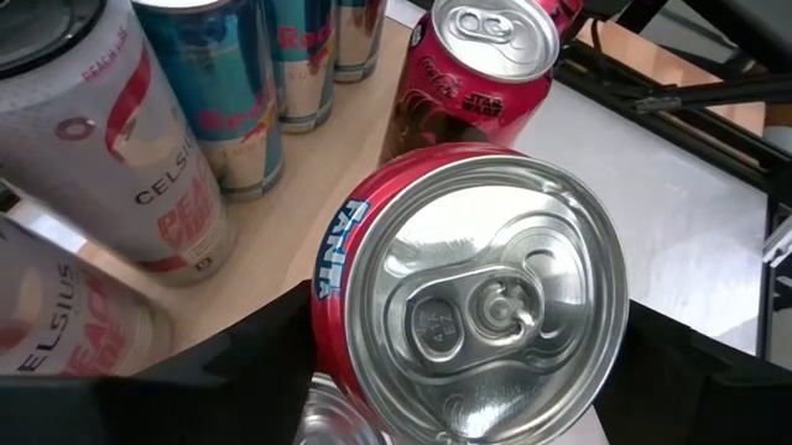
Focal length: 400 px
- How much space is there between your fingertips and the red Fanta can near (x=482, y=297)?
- 0.034 m away.
